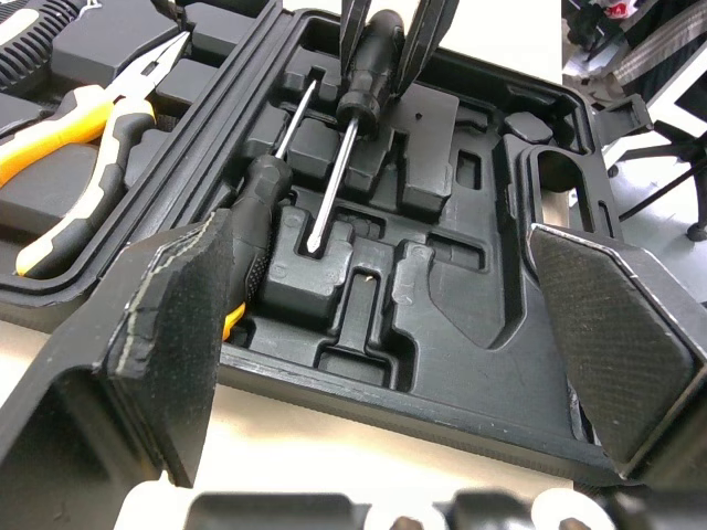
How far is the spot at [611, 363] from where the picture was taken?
In this image, the depth of the spot at [611, 363] is roughly 73 millimeters.

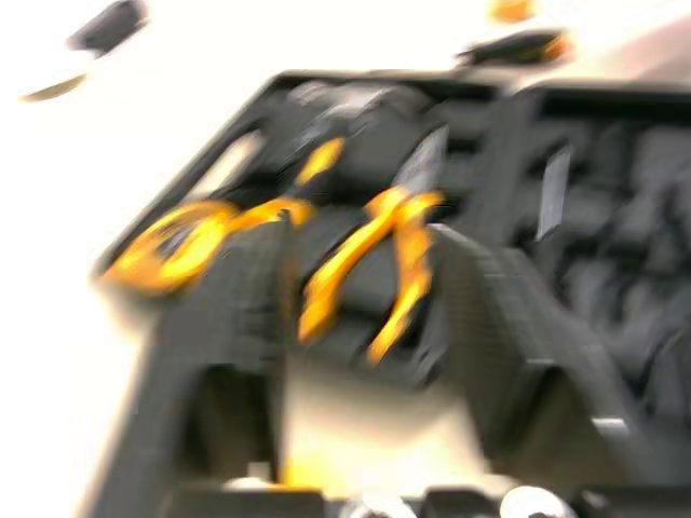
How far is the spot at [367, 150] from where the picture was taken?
In this image, the depth of the spot at [367, 150] is roughly 262 millimeters.

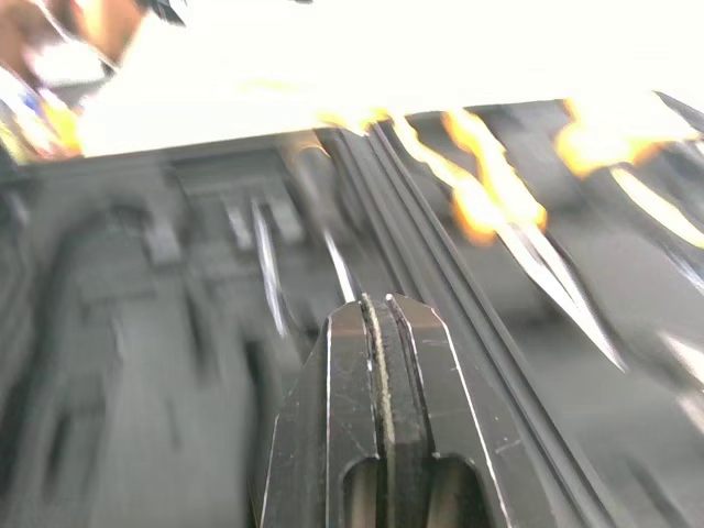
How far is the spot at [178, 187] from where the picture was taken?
In this image, the depth of the spot at [178, 187] is roughly 210 millimeters.

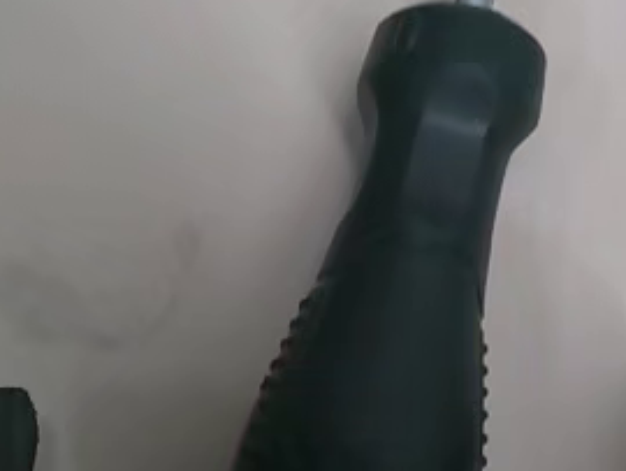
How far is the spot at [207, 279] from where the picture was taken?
In this image, the depth of the spot at [207, 279] is roughly 107 millimeters.

